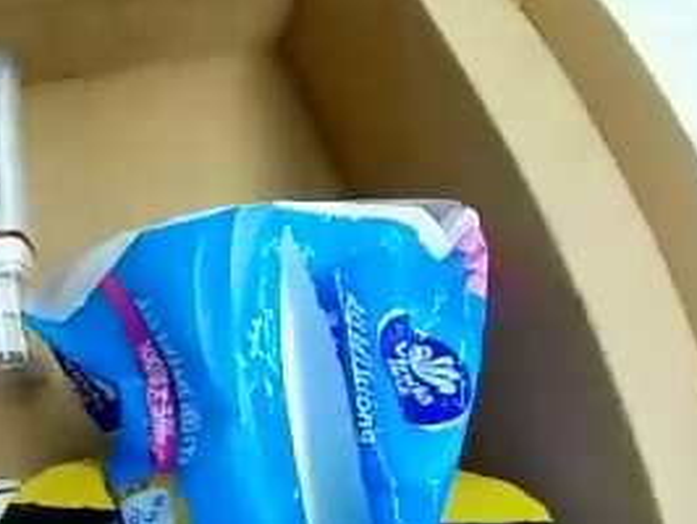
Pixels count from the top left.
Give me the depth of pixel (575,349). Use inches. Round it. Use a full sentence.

Pixel (575,349) appears at a camera distance of 5 inches.

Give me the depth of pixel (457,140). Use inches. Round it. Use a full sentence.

Pixel (457,140) appears at a camera distance of 6 inches.

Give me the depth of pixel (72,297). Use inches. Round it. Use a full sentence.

Pixel (72,297) appears at a camera distance of 3 inches.

